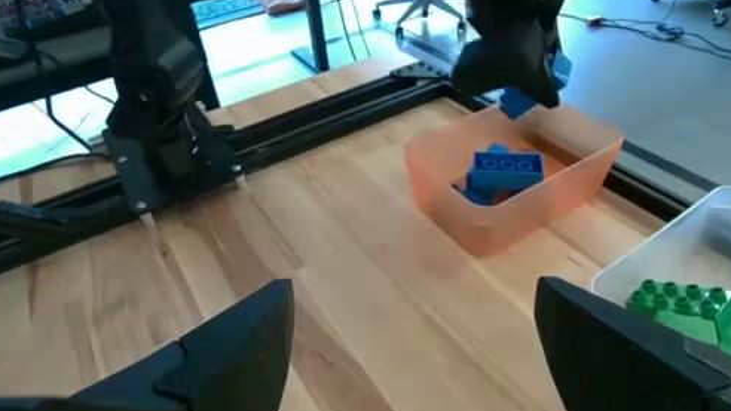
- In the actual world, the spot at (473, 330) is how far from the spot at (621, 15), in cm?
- roughly 352.6 cm
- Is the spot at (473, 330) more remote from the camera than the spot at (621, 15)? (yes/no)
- no
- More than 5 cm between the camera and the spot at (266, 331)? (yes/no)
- yes
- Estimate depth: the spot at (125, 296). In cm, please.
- roughly 44.3 cm
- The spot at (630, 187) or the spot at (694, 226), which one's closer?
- the spot at (694, 226)
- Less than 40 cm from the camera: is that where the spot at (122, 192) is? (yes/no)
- no
